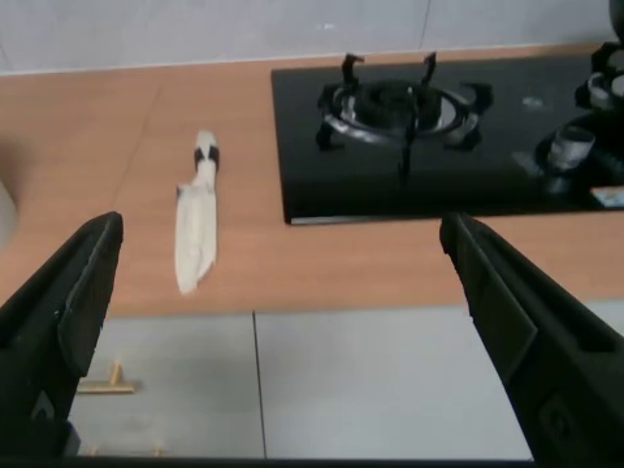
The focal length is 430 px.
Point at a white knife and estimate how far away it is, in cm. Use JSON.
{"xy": [195, 247], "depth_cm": 40.1}
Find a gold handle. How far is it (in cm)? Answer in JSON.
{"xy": [115, 382], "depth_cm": 48.8}
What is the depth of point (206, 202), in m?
0.447
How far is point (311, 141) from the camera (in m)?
0.548
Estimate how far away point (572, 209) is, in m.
0.436
